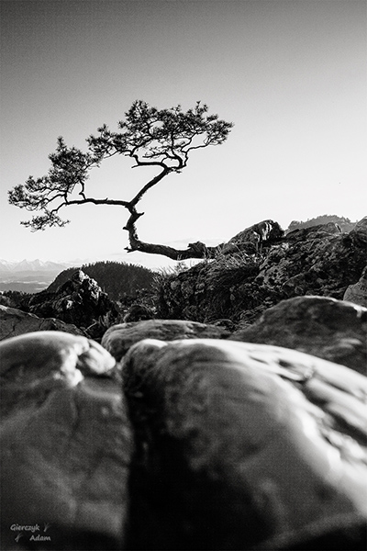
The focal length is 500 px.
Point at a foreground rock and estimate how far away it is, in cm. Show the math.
Position in the image: (158, 331)
Opposite edges: (102, 339), (227, 331)
Size in pixels = sqrt((227 - 102)^2 + (339 - 331)^2) = 125 px
Physical size: about 60.0 cm
Depth = focal length * physical size / size in pixels = 500 * 60.0 / 125 = 240.0 cm
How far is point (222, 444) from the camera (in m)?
1.950
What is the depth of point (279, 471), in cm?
192.2
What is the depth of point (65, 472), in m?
1.949
